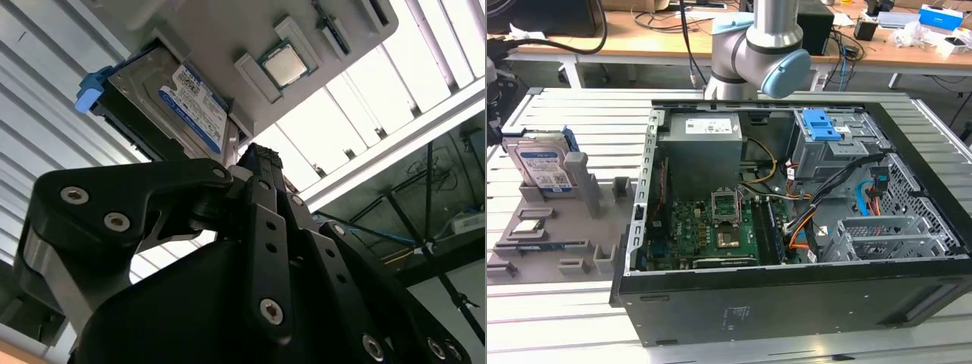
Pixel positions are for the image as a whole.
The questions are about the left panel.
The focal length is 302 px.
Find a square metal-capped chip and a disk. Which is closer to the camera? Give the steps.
Square metal-capped chip: at (284, 67), depth ~ 28.1 cm
Disk: at (183, 106), depth ~ 21.2 cm
Depths: 21.2 < 28.1
Answer: disk
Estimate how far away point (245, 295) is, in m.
0.07
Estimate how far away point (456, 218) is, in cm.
142.2
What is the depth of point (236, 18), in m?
0.27
